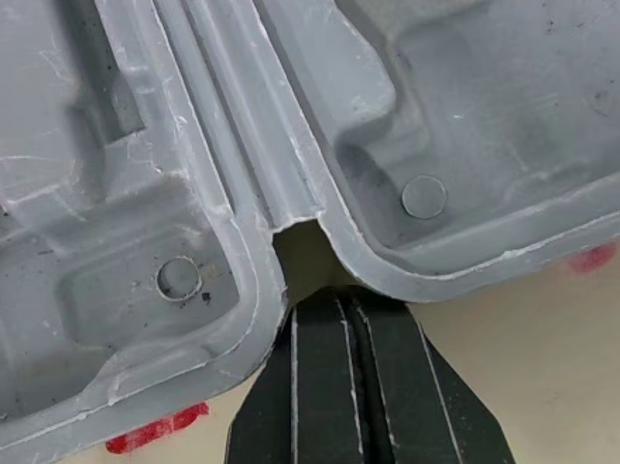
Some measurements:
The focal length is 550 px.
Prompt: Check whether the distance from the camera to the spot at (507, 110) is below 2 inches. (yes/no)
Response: No.

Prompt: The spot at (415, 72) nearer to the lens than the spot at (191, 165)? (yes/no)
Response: No.

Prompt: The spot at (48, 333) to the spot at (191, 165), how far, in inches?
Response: Around 1.7 inches, point to point.

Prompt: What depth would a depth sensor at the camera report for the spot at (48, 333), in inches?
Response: 3.9 inches.

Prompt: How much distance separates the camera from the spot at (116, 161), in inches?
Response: 4.0 inches.

